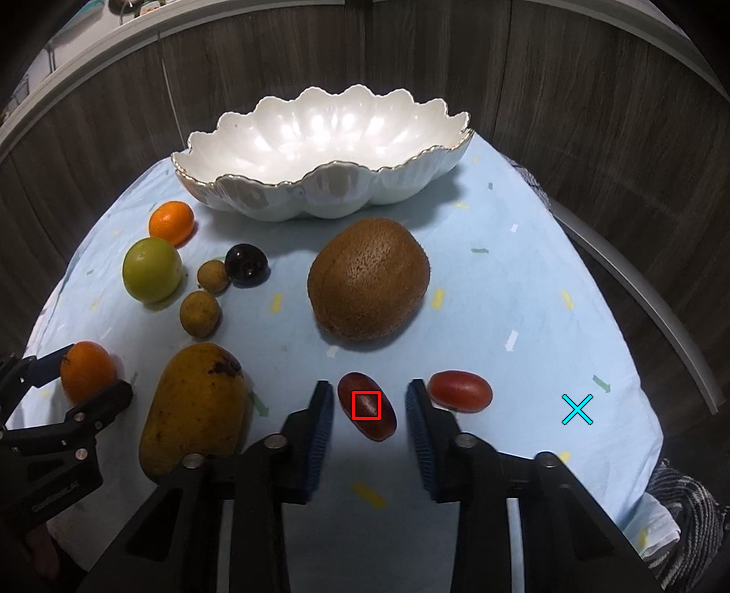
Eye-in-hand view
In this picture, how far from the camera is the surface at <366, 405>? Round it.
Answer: Depth: 11 centimetres.
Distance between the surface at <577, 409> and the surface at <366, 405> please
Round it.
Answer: Roughly 11 centimetres in a straight line.
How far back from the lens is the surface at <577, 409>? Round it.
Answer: That's 11 centimetres.
